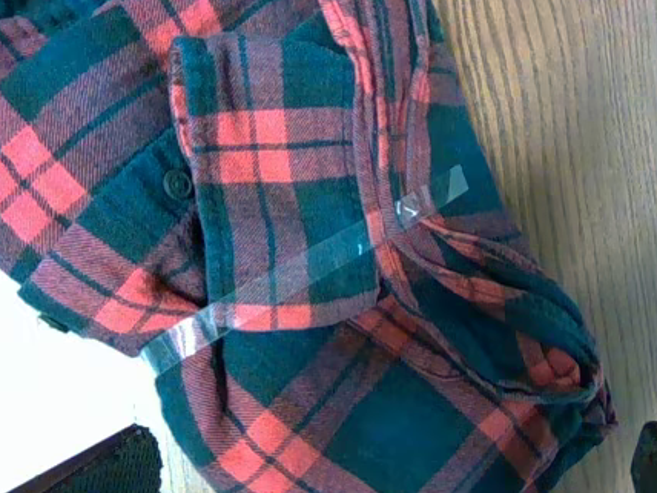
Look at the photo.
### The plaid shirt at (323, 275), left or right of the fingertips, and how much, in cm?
Left: 2.4 cm.

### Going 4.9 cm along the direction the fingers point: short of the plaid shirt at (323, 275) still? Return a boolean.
True

